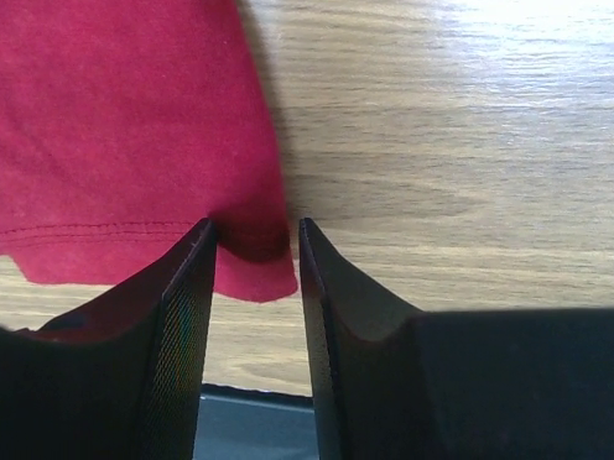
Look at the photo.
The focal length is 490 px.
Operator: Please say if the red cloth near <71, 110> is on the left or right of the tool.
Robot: left
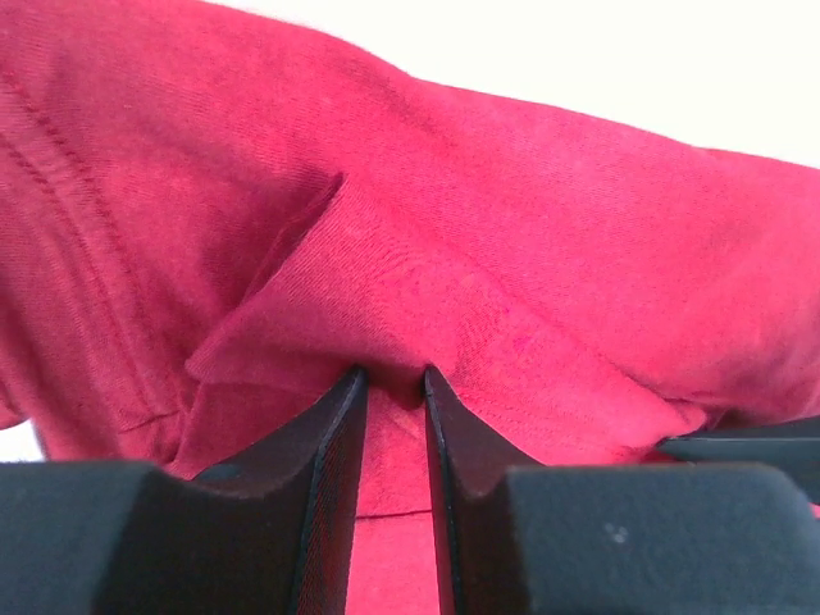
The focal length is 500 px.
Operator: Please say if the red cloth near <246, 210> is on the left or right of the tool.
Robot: left
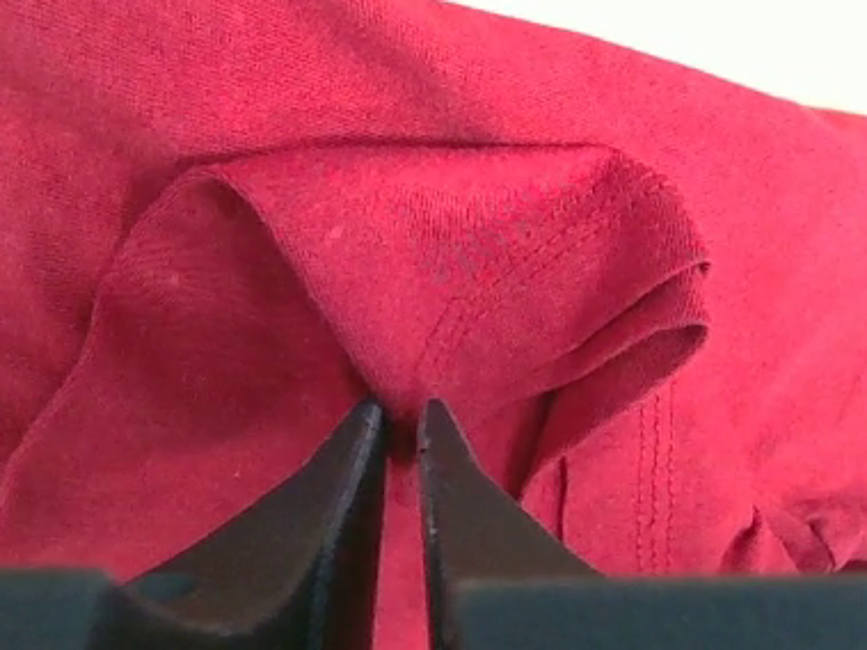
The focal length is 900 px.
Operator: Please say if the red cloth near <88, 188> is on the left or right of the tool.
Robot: left
